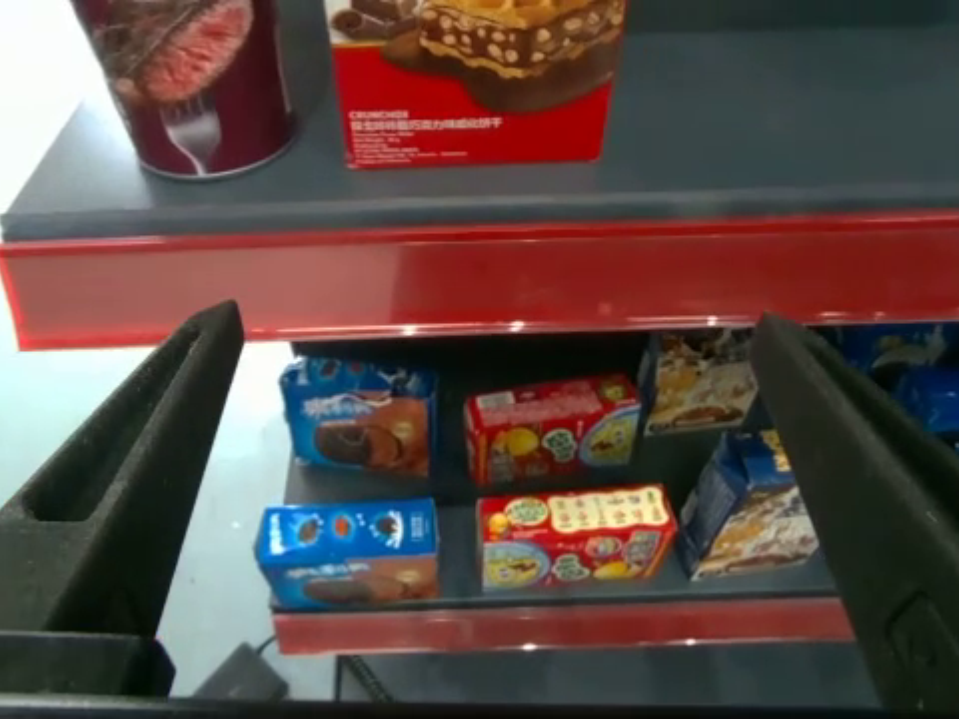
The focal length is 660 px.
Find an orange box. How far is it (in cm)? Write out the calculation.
Position in the image: (560, 538)
Edge pixels: (481, 545), (676, 529)
Size in the image = sqrt((676 - 481)**2 + (545 - 529)**2) = 196 px
True size ~ 14.9 cm
Distance = focal length * true size / size in the image = 660 * 14.9 / 196 = 50.2 cm
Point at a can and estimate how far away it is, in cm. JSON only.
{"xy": [188, 50], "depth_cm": 21.4}
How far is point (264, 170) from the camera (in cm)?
24.6
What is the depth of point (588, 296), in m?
0.242
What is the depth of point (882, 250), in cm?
23.2
